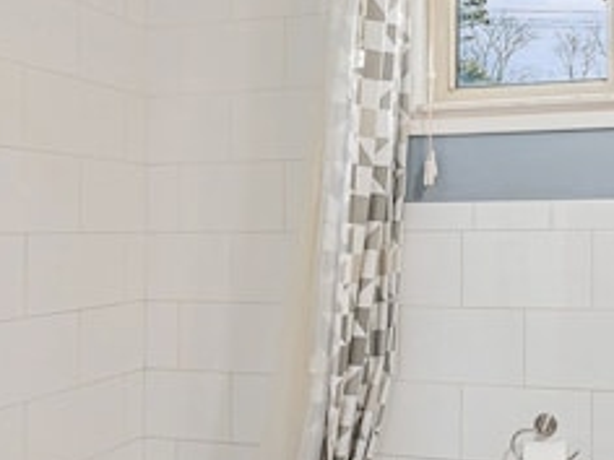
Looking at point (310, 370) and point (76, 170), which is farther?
point (76, 170)

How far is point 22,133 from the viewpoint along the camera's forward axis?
1.93 metres

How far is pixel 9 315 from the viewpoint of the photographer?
1884 millimetres

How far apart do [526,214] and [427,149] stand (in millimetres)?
312

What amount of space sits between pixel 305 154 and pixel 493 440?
0.90 m

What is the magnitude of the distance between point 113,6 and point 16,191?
61 cm

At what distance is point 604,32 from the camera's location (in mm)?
1824

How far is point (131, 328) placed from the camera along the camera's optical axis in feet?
7.34

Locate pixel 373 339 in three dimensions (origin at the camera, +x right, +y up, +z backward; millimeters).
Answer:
(169, -260, -1756)

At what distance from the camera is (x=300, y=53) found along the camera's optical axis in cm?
207

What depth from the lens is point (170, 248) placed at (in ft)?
7.36

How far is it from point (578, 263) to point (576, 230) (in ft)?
0.28

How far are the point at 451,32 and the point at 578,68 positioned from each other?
0.37 metres

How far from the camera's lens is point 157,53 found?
228 centimetres

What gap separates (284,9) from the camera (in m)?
2.09

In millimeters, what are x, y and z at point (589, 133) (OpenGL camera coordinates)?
(705, 243, -1735)

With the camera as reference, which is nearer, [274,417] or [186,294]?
[274,417]

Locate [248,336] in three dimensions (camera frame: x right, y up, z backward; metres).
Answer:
(-0.14, -0.30, -2.13)

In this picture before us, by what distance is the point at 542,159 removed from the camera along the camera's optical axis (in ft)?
5.86

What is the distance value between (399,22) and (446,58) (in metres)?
0.27
